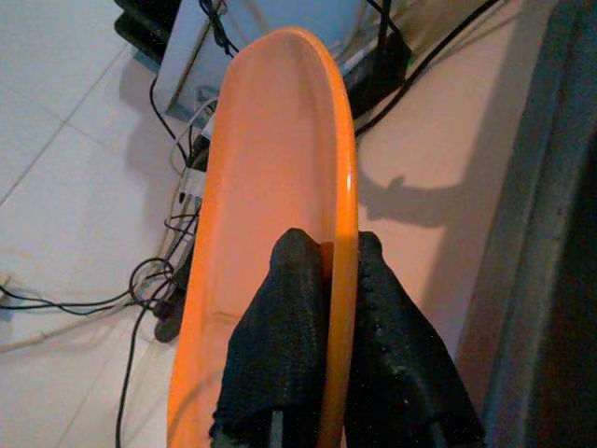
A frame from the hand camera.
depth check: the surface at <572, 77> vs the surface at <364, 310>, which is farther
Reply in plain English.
Probably the surface at <572, 77>.

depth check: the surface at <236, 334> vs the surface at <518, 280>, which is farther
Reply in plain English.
Probably the surface at <518, 280>.

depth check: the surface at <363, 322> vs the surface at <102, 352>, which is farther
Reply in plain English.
Probably the surface at <102, 352>.

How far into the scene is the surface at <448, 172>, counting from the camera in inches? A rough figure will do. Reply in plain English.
10in from the camera.

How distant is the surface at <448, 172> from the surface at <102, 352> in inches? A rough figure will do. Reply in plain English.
About 25in, straight-line.

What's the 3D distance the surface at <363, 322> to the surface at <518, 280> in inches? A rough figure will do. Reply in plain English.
Approximately 6in.

